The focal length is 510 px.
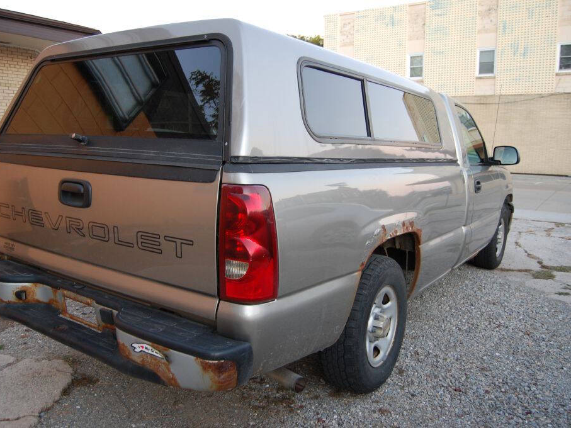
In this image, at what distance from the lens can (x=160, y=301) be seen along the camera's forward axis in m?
2.32

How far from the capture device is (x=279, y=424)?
2752 mm

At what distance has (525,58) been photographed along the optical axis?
23.5 metres

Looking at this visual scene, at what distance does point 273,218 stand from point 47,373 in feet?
6.72

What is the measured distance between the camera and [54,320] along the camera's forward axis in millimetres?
2636

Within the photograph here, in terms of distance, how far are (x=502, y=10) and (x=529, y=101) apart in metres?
4.32

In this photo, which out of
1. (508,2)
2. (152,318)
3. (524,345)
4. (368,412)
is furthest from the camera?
(508,2)

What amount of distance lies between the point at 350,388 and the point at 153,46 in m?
2.14

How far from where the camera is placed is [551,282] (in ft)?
18.3

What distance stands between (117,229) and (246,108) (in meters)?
0.85

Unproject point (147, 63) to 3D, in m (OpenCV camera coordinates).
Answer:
(-0.70, -0.76, 2.57)

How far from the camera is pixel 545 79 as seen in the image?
23.5 m

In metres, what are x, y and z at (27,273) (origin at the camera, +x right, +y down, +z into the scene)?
(-1.44, 0.33, 2.82)

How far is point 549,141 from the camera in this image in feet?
78.9

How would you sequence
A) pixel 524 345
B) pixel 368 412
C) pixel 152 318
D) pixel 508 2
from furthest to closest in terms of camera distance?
pixel 508 2 → pixel 524 345 → pixel 368 412 → pixel 152 318

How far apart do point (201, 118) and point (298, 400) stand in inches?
67.9

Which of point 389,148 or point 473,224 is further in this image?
point 473,224

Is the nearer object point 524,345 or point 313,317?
point 313,317

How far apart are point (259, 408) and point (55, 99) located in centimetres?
213

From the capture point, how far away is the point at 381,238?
115 inches

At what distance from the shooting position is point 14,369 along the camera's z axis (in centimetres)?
325

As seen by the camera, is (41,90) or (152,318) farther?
(41,90)

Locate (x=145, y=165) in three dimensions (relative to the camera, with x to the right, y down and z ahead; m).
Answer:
(-0.64, -0.22, 2.32)
